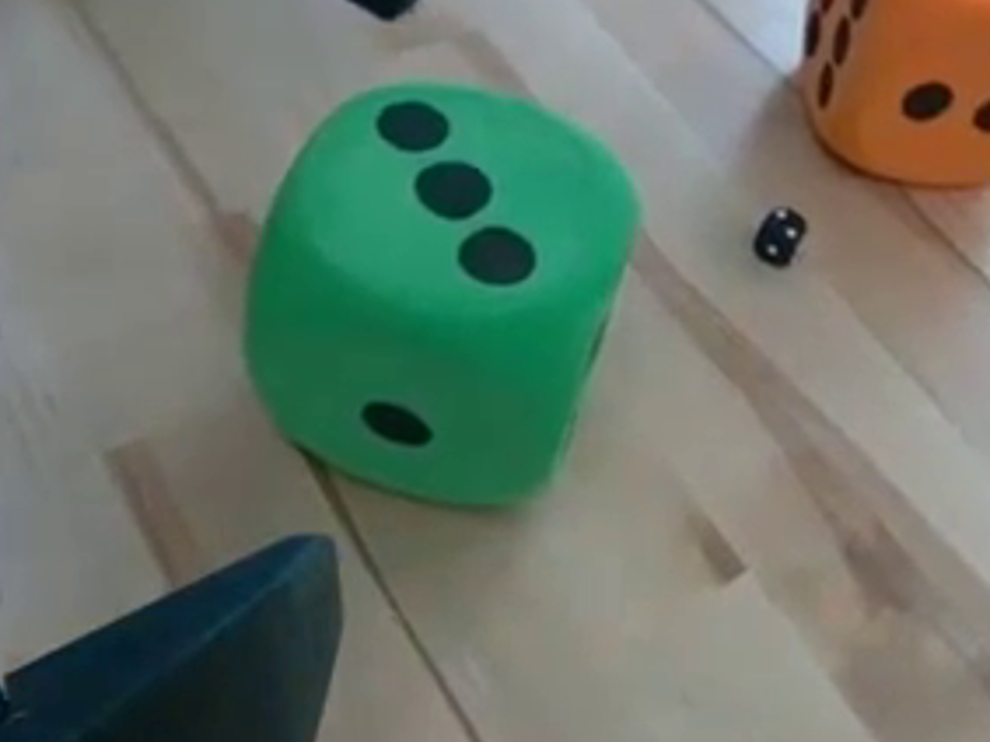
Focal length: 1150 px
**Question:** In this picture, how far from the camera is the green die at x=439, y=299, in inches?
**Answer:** It's roughly 9.6 in from the lens.

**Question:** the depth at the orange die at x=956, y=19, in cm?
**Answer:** Its depth is about 35.5 cm.

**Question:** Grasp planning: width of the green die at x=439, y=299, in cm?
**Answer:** Maybe 7.8 cm.

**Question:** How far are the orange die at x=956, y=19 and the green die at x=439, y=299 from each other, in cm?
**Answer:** Just about 20.2 cm.

